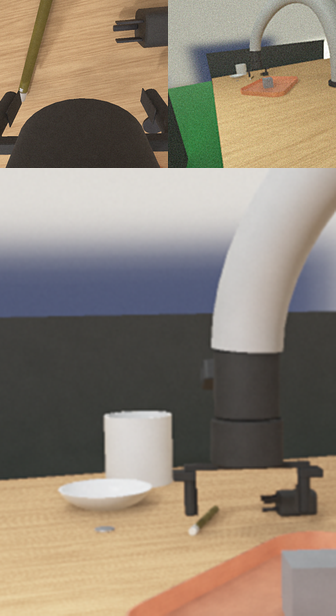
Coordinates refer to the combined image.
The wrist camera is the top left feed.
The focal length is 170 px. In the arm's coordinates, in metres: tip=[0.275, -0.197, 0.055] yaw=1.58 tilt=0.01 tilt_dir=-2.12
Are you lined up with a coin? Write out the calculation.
Coin: at (150, 127)
Spot straight below the gripper: (81, 84)
Offset right in the image: about 0.071 m
Offset up in the image: about -0.050 m
Image right, in the arm's axes = (cos(yaw), sin(yaw)) = (cos(1.58), sin(1.58)) = (-0.009, 1.000)
Image up, in the arm's axes = (-sin(yaw), cos(yaw)) = (-1.000, -0.009)
Move = offset right * image right + offset up * image up = 0.071 * (-0.009, 1.000) + (-0.050) * (-1.000, -0.009) = (0.049, 0.071) m
Target = tip + move = (0.275, -0.197) + (0.049, 0.071) = (0.324, -0.126) m
Distance to move = sqrt(0.049^2 + 0.071^2) = 0.086 m
Lined up (within 0.02 m)? 0.086 >= 0.02, so no
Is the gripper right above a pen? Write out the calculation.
Pen: at (37, 36)
Spot straight below the gripper: (81, 84)
Offset right in the image: about -0.033 m
Offset up in the image: about 0.048 m
Image right, in the arm's axes = (cos(yaw), sin(yaw)) = (cos(1.58), sin(1.58)) = (-0.009, 1.000)
Image up, in the arm's axes = (-sin(yaw), cos(yaw)) = (-1.000, -0.009)
Move = offset right * image right + offset up * image up = -0.033 * (-0.009, 1.000) + 0.048 * (-1.000, -0.009) = (-0.048, -0.033) m
Target = tip + move = (0.275, -0.197) + (-0.048, -0.033) = (0.227, -0.230) m
Distance to move = sqrt((-0.048)^2 + (-0.033)^2) = 0.058 m
Lined up (within 0.02 m)? 0.058 >= 0.02, so no
